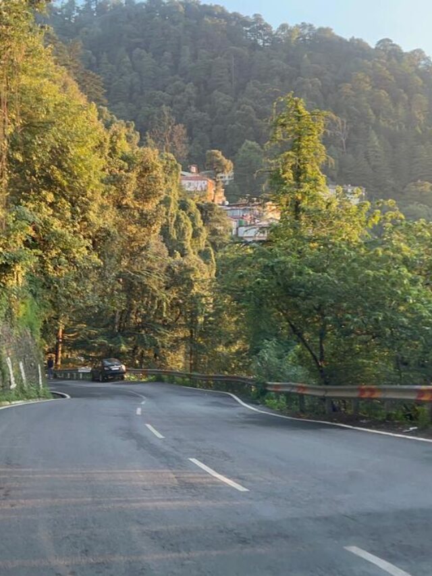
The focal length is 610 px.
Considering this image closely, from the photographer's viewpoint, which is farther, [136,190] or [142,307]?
[142,307]

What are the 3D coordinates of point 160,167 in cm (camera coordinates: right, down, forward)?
(-340, -734, 3709)

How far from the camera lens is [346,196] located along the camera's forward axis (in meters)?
21.8

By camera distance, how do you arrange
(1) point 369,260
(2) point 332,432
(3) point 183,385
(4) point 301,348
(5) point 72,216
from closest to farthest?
(2) point 332,432
(1) point 369,260
(4) point 301,348
(5) point 72,216
(3) point 183,385

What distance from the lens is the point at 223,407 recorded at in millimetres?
20078

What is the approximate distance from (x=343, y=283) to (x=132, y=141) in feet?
160

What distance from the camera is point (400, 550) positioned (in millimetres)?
4824

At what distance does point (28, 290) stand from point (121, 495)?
833 inches

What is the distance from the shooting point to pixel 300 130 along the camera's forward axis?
2542cm

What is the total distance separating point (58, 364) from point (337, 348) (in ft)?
137

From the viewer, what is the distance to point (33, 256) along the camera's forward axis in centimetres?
1852

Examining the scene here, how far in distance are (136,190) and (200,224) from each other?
38.3 m

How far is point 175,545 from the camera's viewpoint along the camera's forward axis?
16.2ft

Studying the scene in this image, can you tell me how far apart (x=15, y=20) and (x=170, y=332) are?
3570cm

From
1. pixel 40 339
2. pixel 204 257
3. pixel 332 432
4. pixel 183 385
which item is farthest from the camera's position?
pixel 204 257

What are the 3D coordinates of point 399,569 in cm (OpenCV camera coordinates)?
(132, 203, 439)

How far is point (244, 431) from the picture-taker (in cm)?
1275

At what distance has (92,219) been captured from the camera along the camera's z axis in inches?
997

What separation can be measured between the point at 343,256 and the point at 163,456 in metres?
8.32

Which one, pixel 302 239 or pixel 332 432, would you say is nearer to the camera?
pixel 332 432

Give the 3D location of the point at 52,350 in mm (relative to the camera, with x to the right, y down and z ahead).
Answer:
(-14733, 5650, 54688)

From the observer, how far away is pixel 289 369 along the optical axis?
2267 centimetres

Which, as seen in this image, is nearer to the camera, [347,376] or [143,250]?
[347,376]
